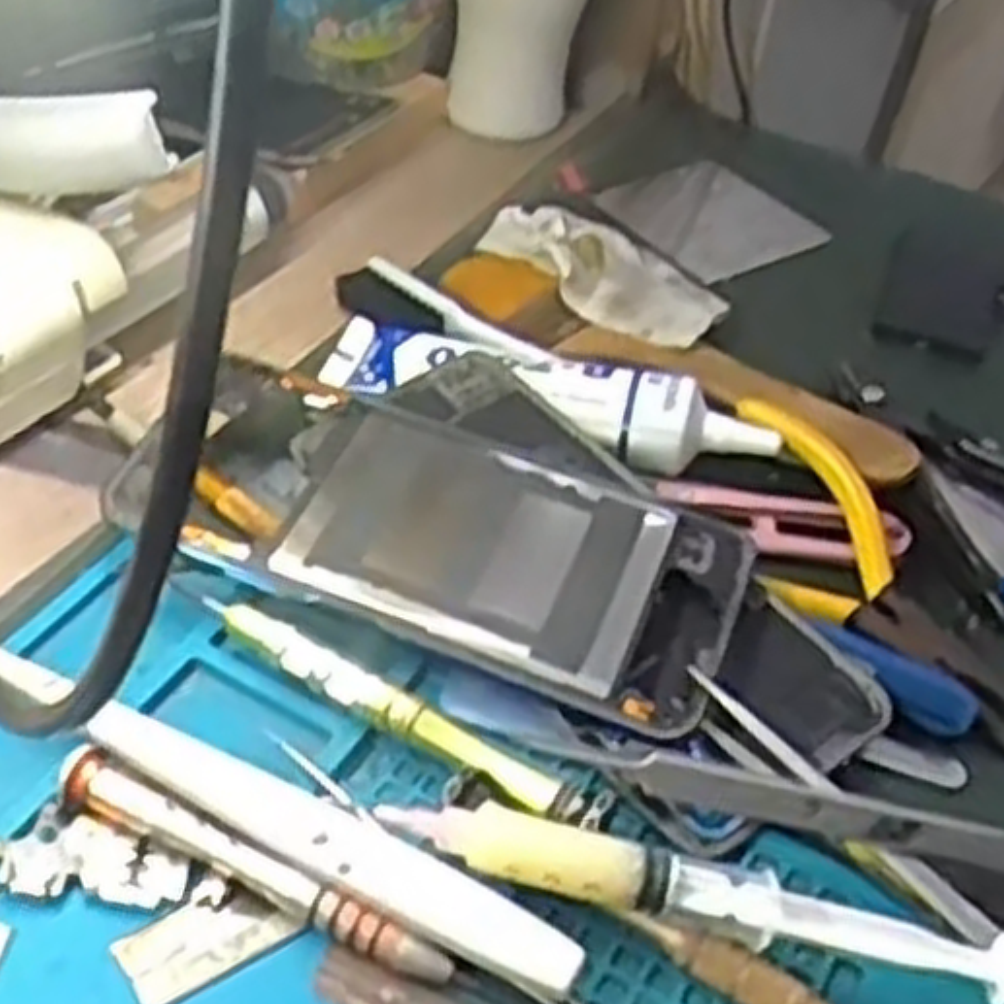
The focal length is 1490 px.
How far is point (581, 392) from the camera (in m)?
0.440
